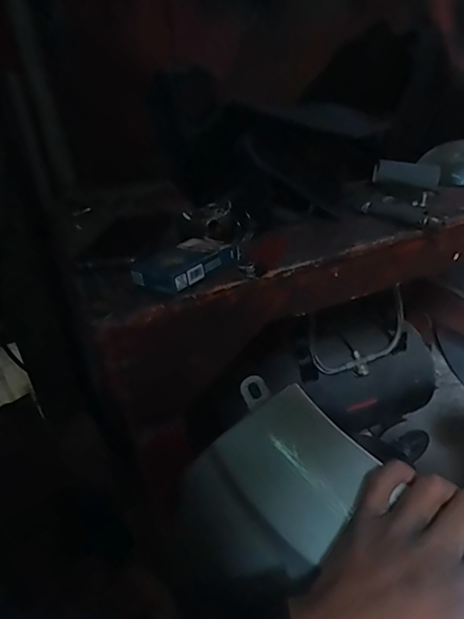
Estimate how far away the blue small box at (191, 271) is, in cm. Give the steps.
Edges: (140, 286), (232, 245)
Physical size ≈ 9.1 cm
Size in pixels = sqrt((232 - 140)^2 + (286 - 245)^2) = 101 px
Focal length ≈ 490 px
Depth = focal length * physical size / size in pixels = 490 * 9.1 / 101 = 44.1 cm
